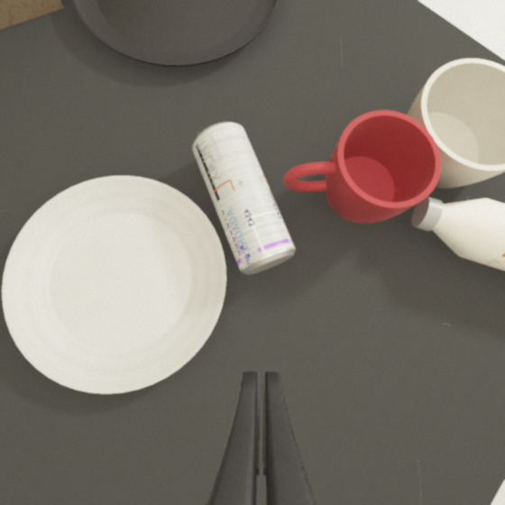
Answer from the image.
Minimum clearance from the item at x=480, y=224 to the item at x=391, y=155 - 0.01m
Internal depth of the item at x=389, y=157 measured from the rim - 0.06m
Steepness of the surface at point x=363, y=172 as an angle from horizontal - 0°
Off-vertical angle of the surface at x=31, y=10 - 0°
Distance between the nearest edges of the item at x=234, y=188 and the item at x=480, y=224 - 0.12m
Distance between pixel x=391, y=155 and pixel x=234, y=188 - 0.16m
